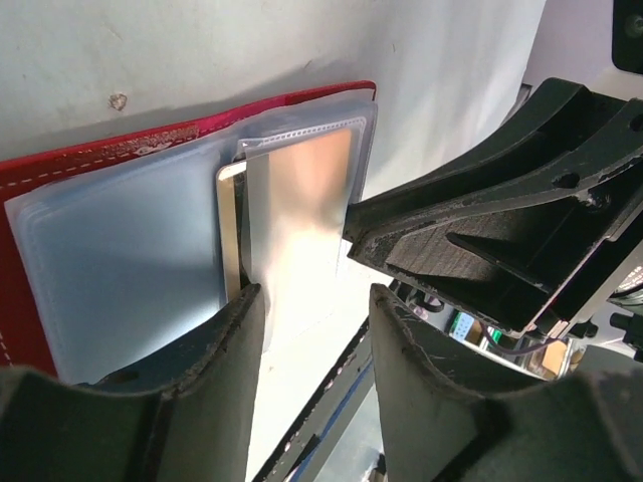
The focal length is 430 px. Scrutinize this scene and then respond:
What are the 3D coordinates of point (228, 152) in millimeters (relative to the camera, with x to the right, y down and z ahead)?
(-26, -25, 121)

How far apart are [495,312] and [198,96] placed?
0.144 meters

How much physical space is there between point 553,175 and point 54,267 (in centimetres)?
16.3

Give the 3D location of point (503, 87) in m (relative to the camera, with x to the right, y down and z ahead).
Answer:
(0.194, -0.163, 0.459)

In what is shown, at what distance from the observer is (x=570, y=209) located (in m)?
0.172

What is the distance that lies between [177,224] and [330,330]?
18.1 centimetres

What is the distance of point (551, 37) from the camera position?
1.835 ft

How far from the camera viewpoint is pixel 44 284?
0.291 ft

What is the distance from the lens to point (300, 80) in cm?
14.9

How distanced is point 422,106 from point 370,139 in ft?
0.351

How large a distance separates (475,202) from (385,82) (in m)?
0.081

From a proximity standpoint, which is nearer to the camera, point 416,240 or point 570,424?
point 570,424

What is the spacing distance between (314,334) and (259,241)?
128mm

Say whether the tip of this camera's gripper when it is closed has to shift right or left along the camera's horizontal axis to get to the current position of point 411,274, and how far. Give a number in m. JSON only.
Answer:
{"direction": "right", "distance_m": 0.038}

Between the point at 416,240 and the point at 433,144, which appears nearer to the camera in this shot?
the point at 416,240

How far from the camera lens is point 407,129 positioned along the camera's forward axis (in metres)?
0.258

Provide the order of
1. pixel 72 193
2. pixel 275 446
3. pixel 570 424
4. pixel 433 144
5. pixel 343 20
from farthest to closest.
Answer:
pixel 433 144 > pixel 275 446 > pixel 343 20 > pixel 72 193 > pixel 570 424

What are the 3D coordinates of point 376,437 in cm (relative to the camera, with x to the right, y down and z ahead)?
(7.7, 27.6, 60.4)

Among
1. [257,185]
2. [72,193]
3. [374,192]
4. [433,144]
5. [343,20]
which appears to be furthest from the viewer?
[433,144]

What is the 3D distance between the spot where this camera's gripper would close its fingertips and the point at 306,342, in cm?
11.0

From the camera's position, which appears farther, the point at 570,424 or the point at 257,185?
the point at 257,185

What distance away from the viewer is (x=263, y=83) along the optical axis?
13.4 centimetres

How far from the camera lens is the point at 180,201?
0.369 ft

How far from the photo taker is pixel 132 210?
0.330 ft

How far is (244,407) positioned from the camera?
0.346ft

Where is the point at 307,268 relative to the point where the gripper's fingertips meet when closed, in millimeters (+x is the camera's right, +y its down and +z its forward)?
(-3, -8, 21)

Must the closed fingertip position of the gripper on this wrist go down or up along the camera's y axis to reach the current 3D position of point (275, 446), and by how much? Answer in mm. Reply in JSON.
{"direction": "down", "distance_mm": 114}
